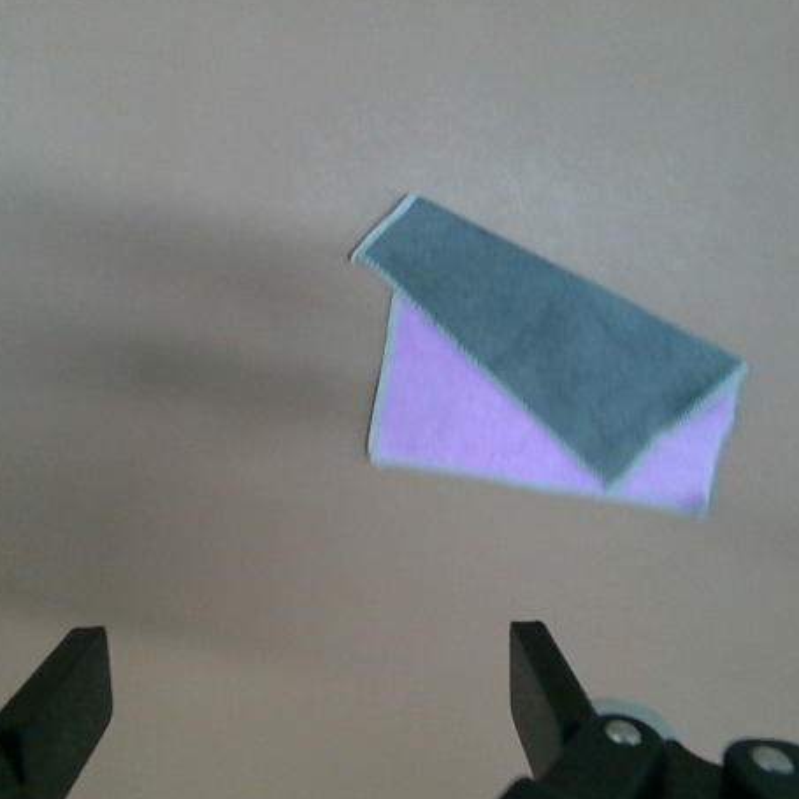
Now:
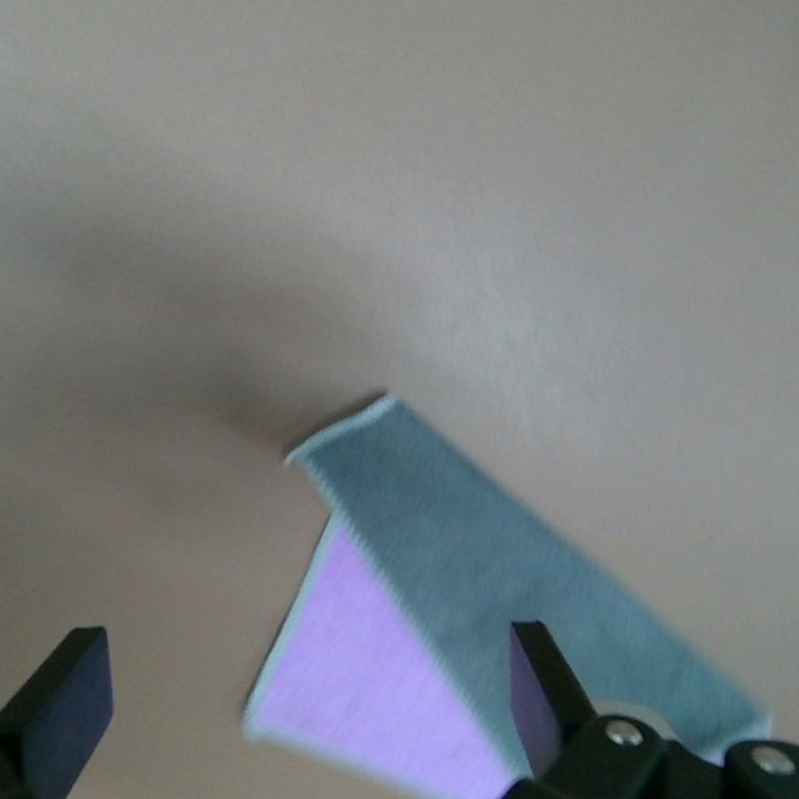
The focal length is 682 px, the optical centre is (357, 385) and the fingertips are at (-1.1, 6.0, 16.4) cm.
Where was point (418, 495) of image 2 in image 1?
[450, 260]
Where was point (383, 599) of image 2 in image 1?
[444, 344]
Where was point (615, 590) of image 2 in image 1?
[609, 295]
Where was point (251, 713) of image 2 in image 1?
[373, 450]
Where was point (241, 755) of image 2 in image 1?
[375, 483]
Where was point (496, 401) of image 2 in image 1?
[487, 178]
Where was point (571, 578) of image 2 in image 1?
[574, 294]
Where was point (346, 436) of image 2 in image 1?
[388, 230]
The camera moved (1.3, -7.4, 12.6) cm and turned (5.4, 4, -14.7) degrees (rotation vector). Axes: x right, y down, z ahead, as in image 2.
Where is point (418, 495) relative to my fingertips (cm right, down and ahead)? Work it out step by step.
Same point in image 1: (450, 260)
Lens distortion: small
With the camera's turn undone = (450, 260) rotated by (-5.4, -4, 14.7) degrees = (422, 347)
Shift in y = 347 - 495 = -148 px
Pixels from centre = 347 - 385 = -38 px
Depth = (focal length * move down - pixels from centre * move ahead) / shift = (682 * (-7.4) - (-38) * 12.6) / (-148) = (-5046.8 - (-478.8)) / (-148) = -4568 / (-148) = 30.9 cm
Right of the camera = (x - centre x) * depth / focal length = (418 - 357) * 30.9 / 682 = 2.8 cm
Down from the camera = (y - centre y) * depth / focal length = (495 - 385) * 30.9 / 682 = 5.0 cm
From the fingertips = (right, down, depth) - fingertips = (2.8, 5.0, 30.9) - (-1.1, 6.0, 16.4) = (3.9, -1.0, 14.5) cm
Is that point where the fingertips would close? no
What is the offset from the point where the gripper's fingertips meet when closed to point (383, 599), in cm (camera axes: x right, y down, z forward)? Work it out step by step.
Same point in image 1: (444, 344)
Lens distortion: small
With the camera's turn undone = (444, 344) rotated by (-5.4, -4, 14.7) degrees = (396, 425)
Shift in y = 425 - 599 = -174 px
Pixels from centre = 425 - 385 = 40 px
Depth = (focal length * move down - pixels from centre * move ahead) / shift = (682 * (-7.4) - 40 * 12.6) / (-174) = (-5046.8 - 504) / (-174) = -5550.8 / (-174) = 31.9 cm
Right of the camera = (x - centre x) * depth / focal length = (383 - 357) * 31.9 / 682 = 1.2 cm
Down from the camera = (y - centre y) * depth / focal length = (599 - 385) * 31.9 / 682 = 10.0 cm
From the fingertips = (right, down, depth) - fingertips = (1.2, 10.0, 31.9) - (-1.1, 6.0, 16.4) = (2.3, 4.0, 15.5) cm
Is that point where the fingertips would close? no
